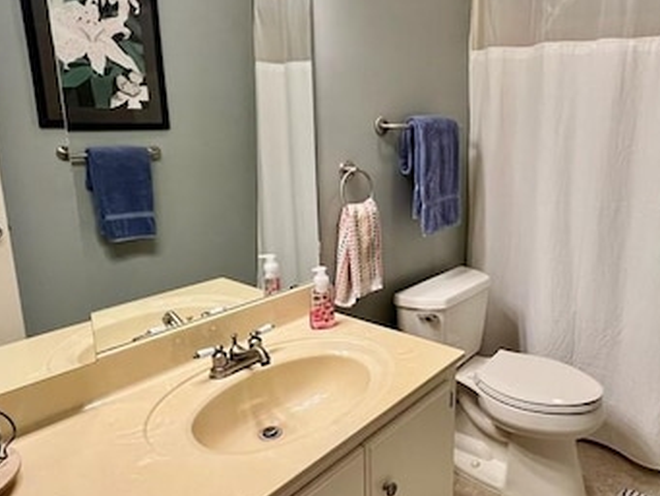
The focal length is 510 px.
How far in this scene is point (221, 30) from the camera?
4.09 ft

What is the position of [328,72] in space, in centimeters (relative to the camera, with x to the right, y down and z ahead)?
(1, -52, 150)

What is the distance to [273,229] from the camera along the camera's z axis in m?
1.46

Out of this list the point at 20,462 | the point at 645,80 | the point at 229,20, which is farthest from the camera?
the point at 645,80

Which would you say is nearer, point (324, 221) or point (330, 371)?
point (330, 371)

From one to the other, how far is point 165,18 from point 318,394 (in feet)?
3.01

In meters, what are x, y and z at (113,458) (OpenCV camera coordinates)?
(-0.35, 0.35, 0.97)

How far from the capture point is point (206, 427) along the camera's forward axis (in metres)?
1.14

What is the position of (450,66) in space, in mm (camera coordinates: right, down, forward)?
(479, -713, 1902)

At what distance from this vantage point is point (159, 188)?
1222 mm

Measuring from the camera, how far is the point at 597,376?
6.23ft

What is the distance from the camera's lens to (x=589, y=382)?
166 centimetres

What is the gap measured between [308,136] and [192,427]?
0.81m

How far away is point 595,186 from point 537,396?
808 mm

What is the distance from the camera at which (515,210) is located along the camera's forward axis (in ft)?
6.62

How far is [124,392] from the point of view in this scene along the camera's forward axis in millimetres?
1194

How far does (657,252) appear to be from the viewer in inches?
64.4

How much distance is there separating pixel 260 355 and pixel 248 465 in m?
0.37

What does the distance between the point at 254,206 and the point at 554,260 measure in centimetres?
124

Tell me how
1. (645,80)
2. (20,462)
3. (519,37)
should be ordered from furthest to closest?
(519,37)
(645,80)
(20,462)

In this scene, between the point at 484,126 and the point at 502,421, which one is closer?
the point at 502,421

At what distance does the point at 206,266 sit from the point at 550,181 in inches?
52.1

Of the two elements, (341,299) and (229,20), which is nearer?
(229,20)
